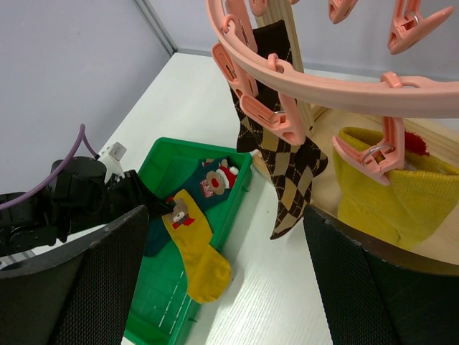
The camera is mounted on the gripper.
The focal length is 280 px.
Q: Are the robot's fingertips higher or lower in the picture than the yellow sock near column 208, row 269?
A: The robot's fingertips are higher in the picture.
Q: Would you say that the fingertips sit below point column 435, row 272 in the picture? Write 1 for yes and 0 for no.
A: 0.
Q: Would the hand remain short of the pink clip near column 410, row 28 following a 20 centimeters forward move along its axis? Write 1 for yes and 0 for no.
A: 0
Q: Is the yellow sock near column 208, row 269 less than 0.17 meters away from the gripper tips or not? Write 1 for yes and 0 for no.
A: 0
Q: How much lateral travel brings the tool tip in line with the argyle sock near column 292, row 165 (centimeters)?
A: For the argyle sock near column 292, row 165: 8.5 centimeters right.
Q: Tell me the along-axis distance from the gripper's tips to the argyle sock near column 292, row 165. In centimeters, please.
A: Roughly 15.9 centimeters.
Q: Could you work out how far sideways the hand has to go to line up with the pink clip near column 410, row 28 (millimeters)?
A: It's 116 millimeters right.
